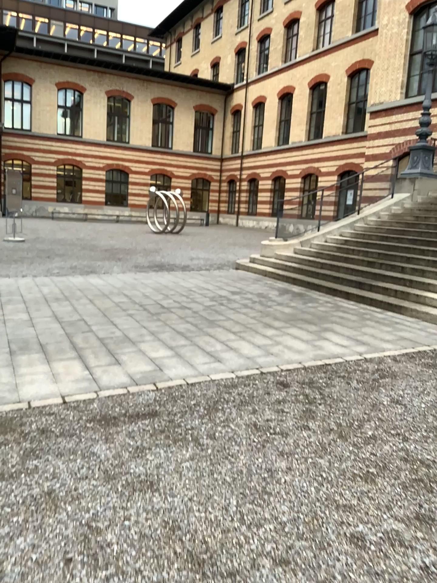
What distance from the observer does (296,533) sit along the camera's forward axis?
7.41 ft

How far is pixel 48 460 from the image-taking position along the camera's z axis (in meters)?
2.84

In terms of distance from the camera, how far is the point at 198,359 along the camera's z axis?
183 inches

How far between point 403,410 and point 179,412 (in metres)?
1.68

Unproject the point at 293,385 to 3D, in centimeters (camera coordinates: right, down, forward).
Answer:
(65, 86, 418)

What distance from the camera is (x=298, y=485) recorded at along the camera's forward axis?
8.68 ft

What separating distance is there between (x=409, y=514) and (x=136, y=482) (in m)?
1.41

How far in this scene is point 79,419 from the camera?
3.40 m

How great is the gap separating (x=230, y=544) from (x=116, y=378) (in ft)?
7.22

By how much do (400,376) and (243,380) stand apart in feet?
4.75

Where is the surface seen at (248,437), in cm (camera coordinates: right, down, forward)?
(20, 100, 319)

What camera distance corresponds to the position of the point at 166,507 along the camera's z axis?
2.41 m

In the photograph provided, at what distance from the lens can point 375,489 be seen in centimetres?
263

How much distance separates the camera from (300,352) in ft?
16.3

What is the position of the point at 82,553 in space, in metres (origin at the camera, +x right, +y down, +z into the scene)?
(-0.58, 1.14, 2.07)

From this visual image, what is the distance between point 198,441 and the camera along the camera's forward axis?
3.11 metres
